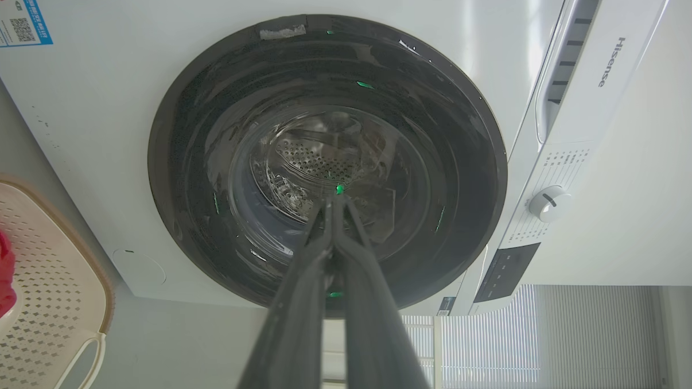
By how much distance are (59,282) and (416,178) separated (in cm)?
56.1

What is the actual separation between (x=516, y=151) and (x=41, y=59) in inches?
26.72

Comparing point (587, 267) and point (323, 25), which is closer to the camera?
point (323, 25)

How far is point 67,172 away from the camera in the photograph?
448 millimetres

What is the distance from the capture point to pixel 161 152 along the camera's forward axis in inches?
14.43

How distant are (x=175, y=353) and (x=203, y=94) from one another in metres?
0.814

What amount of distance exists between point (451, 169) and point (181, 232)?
1.380ft

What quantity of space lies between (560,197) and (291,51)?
45.0cm

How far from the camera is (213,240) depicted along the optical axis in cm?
46.1

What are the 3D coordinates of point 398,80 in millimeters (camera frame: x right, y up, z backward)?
(58, 127, -308)

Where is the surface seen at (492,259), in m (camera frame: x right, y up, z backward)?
(0.279, -0.124, -0.543)

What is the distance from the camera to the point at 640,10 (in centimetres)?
30.3

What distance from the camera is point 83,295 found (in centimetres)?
41.5

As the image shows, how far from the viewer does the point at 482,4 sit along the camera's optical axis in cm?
29.3

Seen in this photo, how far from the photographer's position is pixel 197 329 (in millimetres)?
875

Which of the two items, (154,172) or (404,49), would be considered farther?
(154,172)

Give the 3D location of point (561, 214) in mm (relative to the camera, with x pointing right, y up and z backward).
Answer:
(352, -32, -459)

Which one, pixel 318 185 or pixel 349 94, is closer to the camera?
pixel 349 94

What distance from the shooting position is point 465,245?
447 millimetres

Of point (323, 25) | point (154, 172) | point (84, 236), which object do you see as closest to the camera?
point (323, 25)

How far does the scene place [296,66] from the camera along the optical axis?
0.306 m

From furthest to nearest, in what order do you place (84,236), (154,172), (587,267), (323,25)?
(587,267), (84,236), (154,172), (323,25)

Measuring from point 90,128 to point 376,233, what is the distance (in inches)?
18.99
